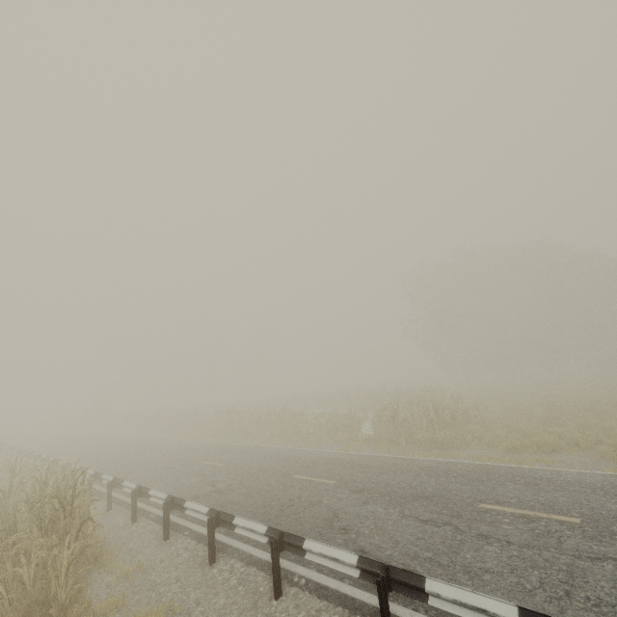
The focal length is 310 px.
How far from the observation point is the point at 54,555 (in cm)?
543

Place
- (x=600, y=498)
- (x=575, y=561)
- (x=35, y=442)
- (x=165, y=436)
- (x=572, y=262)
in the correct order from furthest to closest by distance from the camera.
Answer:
(x=572, y=262)
(x=35, y=442)
(x=165, y=436)
(x=600, y=498)
(x=575, y=561)

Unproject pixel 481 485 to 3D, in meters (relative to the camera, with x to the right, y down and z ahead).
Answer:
(4.55, 4.65, 8.11)

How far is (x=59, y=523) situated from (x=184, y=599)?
119 inches

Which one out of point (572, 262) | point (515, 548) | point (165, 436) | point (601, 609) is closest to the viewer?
point (601, 609)

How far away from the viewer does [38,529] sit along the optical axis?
693 centimetres

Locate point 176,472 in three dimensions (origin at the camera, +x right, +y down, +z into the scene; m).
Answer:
(-5.49, 6.85, 12.86)

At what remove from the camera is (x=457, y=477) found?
8.87m

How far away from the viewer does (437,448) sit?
13.0 meters

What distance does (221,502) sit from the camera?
9.12 m

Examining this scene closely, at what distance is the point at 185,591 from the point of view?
18.5ft

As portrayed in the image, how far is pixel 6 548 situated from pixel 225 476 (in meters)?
6.48

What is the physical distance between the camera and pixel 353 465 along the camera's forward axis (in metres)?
11.2

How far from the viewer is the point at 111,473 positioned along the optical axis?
1421 centimetres

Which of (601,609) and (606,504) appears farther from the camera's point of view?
(606,504)

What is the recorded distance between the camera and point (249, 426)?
73.6 feet

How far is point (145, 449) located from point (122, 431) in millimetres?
17002

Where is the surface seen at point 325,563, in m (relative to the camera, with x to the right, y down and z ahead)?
(0.27, 4.06, 4.91)

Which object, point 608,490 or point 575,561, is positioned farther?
point 608,490

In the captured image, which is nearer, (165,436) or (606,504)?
(606,504)

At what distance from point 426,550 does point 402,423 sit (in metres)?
8.82

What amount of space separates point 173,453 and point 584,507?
17.2 metres
